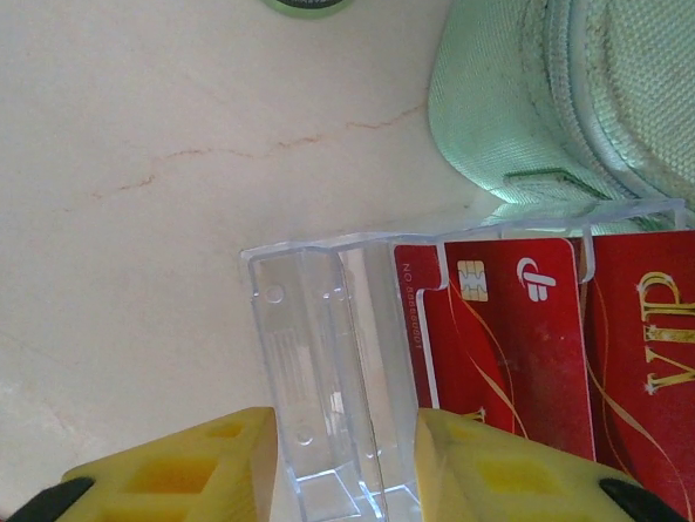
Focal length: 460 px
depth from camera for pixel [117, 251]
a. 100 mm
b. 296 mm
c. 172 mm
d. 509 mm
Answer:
c
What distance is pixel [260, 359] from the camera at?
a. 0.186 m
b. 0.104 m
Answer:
a
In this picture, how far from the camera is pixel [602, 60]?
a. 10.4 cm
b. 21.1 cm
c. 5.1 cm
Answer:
a
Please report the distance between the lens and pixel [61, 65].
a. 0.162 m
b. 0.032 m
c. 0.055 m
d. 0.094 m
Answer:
a
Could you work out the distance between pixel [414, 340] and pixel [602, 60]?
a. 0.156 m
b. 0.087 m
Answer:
b
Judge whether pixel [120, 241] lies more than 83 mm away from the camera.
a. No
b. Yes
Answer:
b
